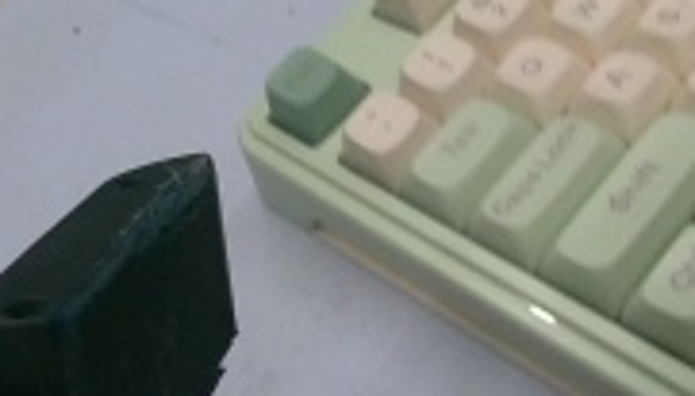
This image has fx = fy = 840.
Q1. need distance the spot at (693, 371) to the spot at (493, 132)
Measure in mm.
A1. ~63 millimetres

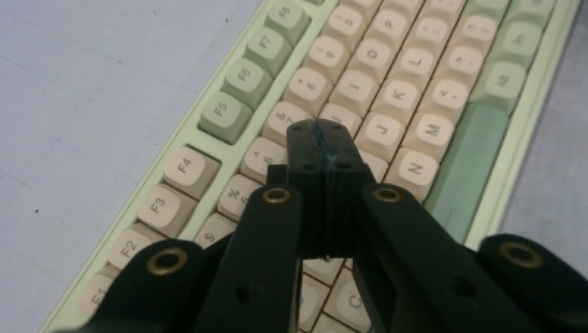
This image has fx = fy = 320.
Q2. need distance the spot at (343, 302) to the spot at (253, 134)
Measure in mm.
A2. ~77 millimetres

